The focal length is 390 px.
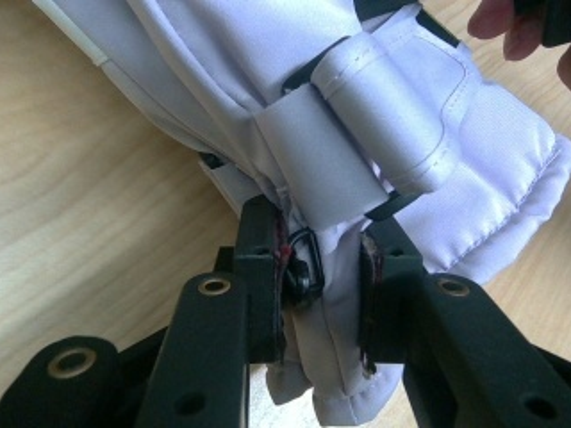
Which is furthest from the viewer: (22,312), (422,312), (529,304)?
(529,304)

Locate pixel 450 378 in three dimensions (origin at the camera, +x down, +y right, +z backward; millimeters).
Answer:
(25, 25, -59)

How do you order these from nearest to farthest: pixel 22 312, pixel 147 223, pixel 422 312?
pixel 422 312, pixel 22 312, pixel 147 223

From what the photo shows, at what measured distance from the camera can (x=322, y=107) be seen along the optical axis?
0.251 feet

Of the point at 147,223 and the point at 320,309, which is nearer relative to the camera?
the point at 320,309

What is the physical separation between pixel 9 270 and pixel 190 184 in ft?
0.218

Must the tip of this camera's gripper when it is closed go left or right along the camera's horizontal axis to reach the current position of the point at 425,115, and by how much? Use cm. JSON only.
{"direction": "right", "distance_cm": 2.0}

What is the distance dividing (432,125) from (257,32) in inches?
1.51

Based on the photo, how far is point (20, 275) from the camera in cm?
11.8

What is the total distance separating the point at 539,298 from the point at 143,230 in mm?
195

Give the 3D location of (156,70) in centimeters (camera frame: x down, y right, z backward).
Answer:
(-3.4, -3.1, -9.0)

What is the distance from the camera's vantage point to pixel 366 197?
0.080m

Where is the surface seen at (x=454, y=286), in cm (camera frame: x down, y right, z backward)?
(1.4, 3.3, -7.5)

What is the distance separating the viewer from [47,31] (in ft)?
0.498

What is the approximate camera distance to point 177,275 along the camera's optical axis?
0.137 m

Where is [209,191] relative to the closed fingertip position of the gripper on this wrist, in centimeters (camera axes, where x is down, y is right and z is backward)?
(-1.5, -3.7, -4.1)

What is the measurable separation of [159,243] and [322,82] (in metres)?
0.091

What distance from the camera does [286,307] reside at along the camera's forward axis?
92 mm

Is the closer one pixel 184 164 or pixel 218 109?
pixel 218 109

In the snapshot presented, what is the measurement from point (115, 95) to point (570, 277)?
0.809 ft

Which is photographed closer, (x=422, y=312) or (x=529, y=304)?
(x=422, y=312)

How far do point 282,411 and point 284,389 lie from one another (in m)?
0.041

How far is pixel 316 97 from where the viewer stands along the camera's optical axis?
7.6cm

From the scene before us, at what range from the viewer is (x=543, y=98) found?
27.1cm

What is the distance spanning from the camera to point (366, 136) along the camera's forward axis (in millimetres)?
75

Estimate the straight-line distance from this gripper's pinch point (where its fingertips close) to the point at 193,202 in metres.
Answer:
0.057

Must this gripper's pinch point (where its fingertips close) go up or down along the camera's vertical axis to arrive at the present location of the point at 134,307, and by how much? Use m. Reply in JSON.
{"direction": "down", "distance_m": 0.025}
